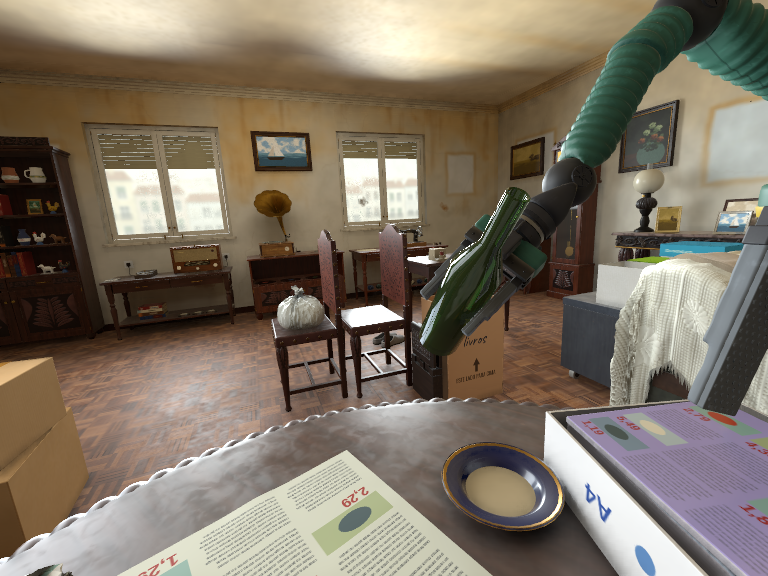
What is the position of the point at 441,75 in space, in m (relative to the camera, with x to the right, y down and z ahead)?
(0.664, -2.454, 3.957)

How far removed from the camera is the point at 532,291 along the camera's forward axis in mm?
4634

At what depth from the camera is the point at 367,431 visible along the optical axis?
0.546 metres

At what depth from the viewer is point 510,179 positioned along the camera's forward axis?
16.895ft

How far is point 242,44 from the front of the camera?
3.047m

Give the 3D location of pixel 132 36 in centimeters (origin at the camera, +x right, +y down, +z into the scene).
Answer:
(-207.7, -207.7, 283.0)

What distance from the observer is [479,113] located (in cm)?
515.6

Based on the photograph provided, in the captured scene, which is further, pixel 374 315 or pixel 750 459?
pixel 374 315

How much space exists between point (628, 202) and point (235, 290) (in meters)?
4.630

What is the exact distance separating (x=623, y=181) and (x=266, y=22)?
12.243 feet

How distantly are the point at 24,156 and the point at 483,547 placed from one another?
5.016m

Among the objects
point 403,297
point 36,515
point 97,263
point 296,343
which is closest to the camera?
point 36,515

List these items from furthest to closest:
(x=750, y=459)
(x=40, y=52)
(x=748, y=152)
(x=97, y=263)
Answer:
1. (x=97, y=263)
2. (x=40, y=52)
3. (x=748, y=152)
4. (x=750, y=459)

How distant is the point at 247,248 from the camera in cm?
433.1

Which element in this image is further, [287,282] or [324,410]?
[287,282]

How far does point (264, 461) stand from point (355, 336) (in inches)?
61.75

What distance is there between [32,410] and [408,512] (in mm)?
1599

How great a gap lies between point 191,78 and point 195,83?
4.69 inches

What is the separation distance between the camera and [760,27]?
0.488 m

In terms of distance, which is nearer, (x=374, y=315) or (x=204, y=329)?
(x=374, y=315)

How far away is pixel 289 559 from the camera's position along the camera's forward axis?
342mm

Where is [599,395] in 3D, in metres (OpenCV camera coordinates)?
(1.280, 0.639, 2.036)

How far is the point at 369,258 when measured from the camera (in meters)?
4.314
